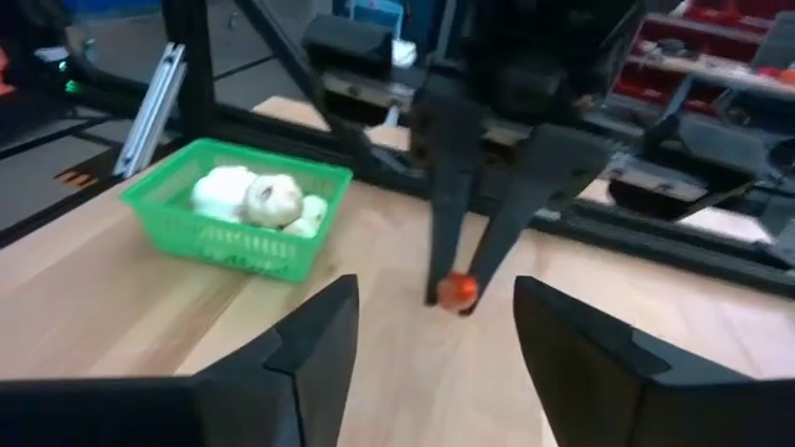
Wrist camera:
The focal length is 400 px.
1. how far till the fingertips are even with the green basket at pixel (266, 252)
(Unit: inches) Number only.
7.2
2. gripper to the green basket at pixel (266, 252): go left or go right?
left
